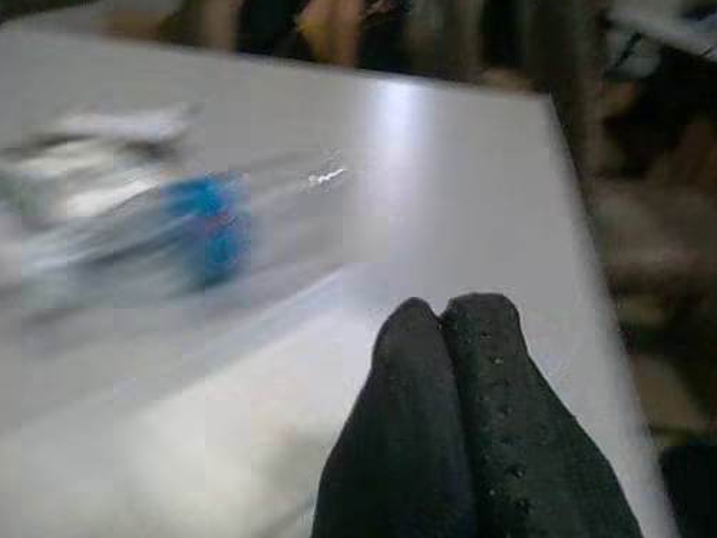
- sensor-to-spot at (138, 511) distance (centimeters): 17.7
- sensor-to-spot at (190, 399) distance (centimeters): 22.7
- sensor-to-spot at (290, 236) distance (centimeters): 31.4
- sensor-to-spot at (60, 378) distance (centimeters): 23.3
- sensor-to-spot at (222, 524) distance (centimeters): 17.6
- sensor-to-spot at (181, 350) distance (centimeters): 25.2
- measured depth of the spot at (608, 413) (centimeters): 23.6
